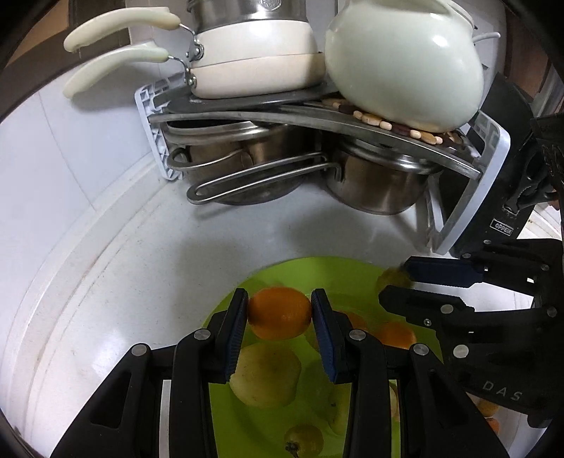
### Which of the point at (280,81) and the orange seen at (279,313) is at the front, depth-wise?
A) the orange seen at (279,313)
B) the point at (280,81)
A

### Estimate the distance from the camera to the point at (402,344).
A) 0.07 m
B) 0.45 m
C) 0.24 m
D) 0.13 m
D

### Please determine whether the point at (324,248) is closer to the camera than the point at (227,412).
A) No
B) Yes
A

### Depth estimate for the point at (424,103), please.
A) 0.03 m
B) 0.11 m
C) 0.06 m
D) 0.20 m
B

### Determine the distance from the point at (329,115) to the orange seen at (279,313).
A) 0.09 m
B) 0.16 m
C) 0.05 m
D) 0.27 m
B

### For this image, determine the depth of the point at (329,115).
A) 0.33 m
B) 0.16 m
B

